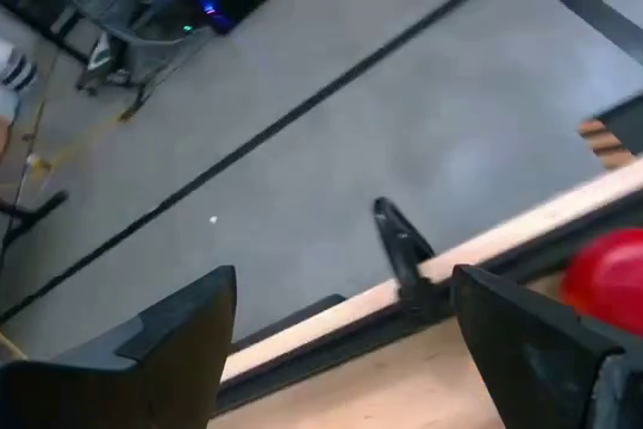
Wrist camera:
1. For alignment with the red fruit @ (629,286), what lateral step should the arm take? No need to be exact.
0.13m to the right
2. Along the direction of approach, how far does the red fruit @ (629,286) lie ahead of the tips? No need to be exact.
0.06m
